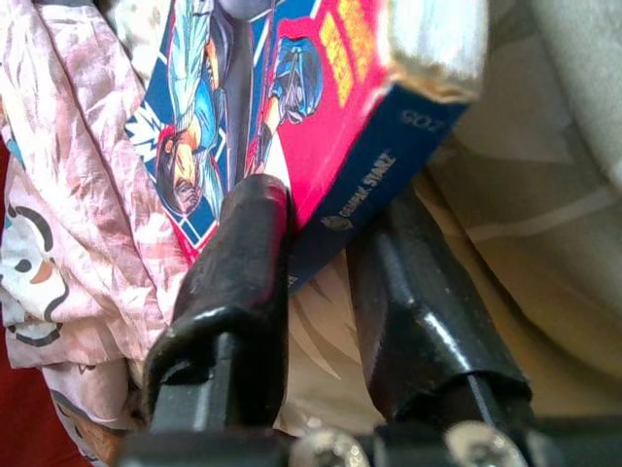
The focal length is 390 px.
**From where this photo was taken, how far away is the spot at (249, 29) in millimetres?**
Roughly 126 mm.

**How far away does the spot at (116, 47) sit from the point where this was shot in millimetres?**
Depth: 246 mm.

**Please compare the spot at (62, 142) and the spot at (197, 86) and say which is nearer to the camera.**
The spot at (197, 86) is nearer the lens.

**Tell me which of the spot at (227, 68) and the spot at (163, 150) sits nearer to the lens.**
The spot at (227, 68), it seems.

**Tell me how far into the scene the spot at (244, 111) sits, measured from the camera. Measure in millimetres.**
140 mm or so.

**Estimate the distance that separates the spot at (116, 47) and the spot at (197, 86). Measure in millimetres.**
The distance is about 108 mm.

